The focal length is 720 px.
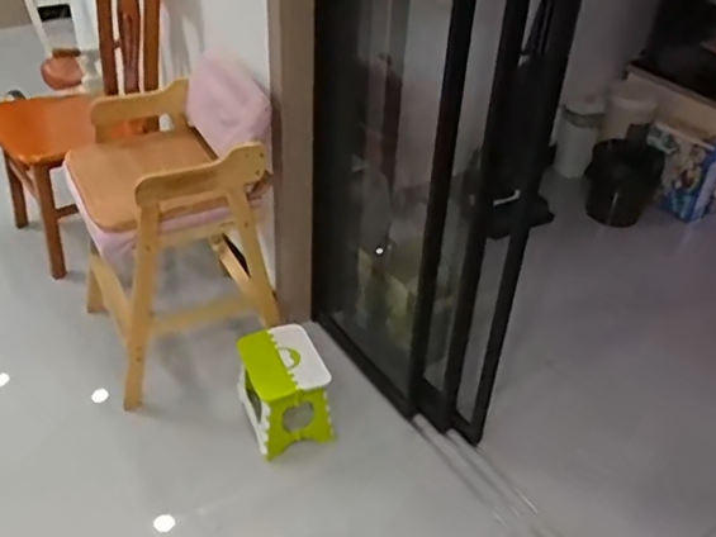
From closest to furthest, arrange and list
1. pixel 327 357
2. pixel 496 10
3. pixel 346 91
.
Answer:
pixel 496 10, pixel 346 91, pixel 327 357

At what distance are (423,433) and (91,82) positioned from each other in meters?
1.757

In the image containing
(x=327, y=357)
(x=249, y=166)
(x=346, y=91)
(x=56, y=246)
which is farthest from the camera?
(x=56, y=246)

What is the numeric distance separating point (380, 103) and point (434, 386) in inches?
29.30

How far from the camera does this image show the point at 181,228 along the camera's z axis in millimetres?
1684

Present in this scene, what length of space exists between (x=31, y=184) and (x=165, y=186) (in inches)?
35.62

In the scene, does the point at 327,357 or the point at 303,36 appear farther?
the point at 327,357

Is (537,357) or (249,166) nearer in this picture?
(249,166)

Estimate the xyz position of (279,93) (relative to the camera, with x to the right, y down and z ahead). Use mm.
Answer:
(-192, -429, 1754)

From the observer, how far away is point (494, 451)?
5.992ft

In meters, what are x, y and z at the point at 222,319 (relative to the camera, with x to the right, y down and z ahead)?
(-0.392, 0.149, 2.082)

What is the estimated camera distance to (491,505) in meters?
1.692

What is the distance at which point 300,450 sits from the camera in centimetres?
173.8

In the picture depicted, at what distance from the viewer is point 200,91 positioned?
1795 mm

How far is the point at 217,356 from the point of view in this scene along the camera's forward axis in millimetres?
2149

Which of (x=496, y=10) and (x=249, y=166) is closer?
(x=496, y=10)

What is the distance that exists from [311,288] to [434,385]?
1.467 ft

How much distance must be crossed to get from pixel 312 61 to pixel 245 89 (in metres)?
0.186

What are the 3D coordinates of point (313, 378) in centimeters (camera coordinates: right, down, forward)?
(-10.4, 25.7, 167.9)

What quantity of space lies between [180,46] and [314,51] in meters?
0.658

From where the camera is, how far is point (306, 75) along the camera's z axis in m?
1.749

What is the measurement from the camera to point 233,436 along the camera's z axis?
1.778 meters

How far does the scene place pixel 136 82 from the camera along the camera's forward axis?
2.245 metres
